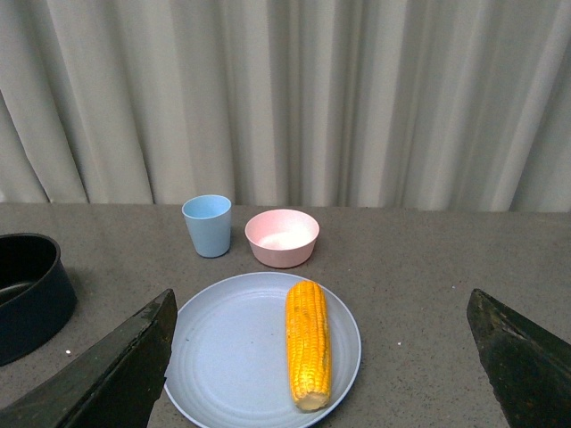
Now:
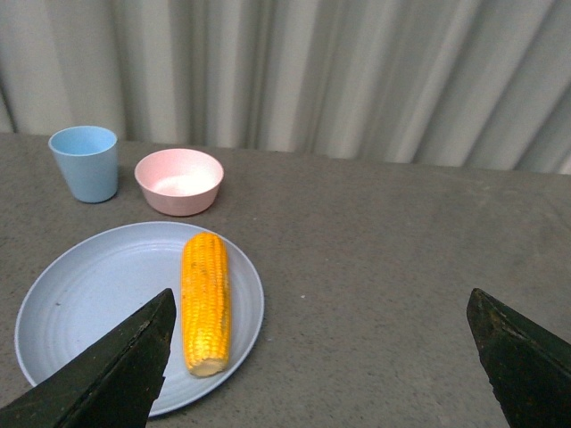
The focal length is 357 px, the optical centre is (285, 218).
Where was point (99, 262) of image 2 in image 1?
[218, 306]
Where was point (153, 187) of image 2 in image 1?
[259, 243]
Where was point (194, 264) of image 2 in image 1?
[297, 308]
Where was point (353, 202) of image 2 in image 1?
[447, 253]
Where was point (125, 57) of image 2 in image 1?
[236, 137]
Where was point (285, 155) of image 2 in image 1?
[375, 210]
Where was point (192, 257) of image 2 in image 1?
[295, 302]
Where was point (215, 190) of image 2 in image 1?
[312, 244]
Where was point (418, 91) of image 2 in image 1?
[509, 140]
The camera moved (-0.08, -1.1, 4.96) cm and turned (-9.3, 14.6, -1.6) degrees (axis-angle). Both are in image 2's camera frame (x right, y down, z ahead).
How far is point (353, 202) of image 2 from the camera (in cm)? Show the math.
Same point in image 1: (447, 253)
Lens distortion: small
Without the rotation = (447, 253) rotated by (9.3, -14.6, 1.6) degrees = (346, 197)
Shift in x = 346 - 353 = -7 px, too small to triangulate
Depth by eye: about 58.4 cm
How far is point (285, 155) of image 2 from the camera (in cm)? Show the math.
Same point in image 1: (375, 210)
Lens distortion: small
Without the rotation = (375, 210) rotated by (9.3, -14.6, 1.6) degrees = (284, 153)
Shift in y = 153 - 155 = -2 px, too small to triangulate
Depth by eye: about 67.6 cm
